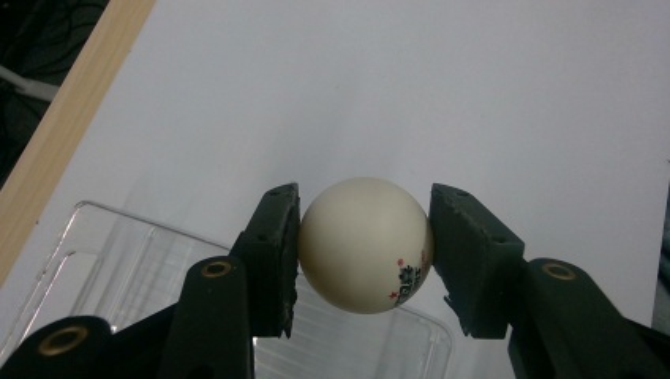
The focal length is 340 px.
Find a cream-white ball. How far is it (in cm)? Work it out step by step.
Pixel: (364, 243)
Endpoints: (366, 177), (366, 313)
Size in pixels = 313 − 177 = 136 px
Actual size ≈ 3.3 cm
Distance from the camera = focal length × actual size ÷ size in pixels = 340 × 3.3 ÷ 136 = 8.2 cm
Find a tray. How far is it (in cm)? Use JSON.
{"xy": [111, 264], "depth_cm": 31.1}
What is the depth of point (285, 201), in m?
0.09
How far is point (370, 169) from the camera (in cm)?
28.8
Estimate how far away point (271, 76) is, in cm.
33.3
